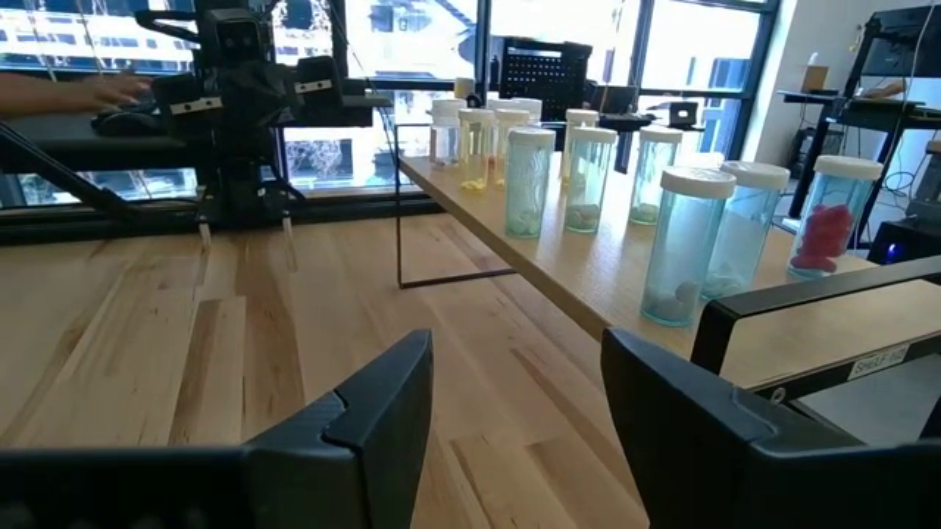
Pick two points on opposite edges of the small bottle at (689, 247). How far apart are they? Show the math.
Real size ≈ 2.3 cm
Opposite edges: (656, 236), (711, 254)
Size in pixels = √((711 − 656)² + (254 − 236)²) = 58 px
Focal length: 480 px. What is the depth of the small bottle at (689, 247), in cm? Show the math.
Depth = focal length × real size / size in pixels = 480 × 2.3 / 58 = 19.0 cm
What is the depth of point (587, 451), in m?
0.33
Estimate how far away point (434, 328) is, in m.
0.47
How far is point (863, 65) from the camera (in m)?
2.82
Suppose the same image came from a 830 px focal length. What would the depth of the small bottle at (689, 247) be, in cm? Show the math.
Depth = focal length × real size / size in pixels = 830 × 2.3 / 58 = 32.9 cm
